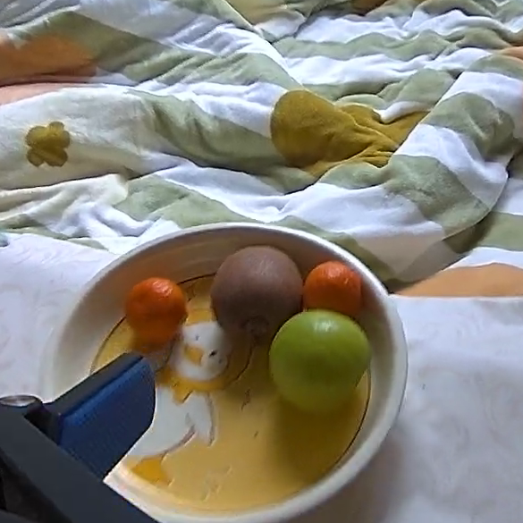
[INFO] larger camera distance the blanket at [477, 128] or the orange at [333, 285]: blanket
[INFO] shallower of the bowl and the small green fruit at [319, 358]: small green fruit
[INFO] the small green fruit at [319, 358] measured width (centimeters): 4.6
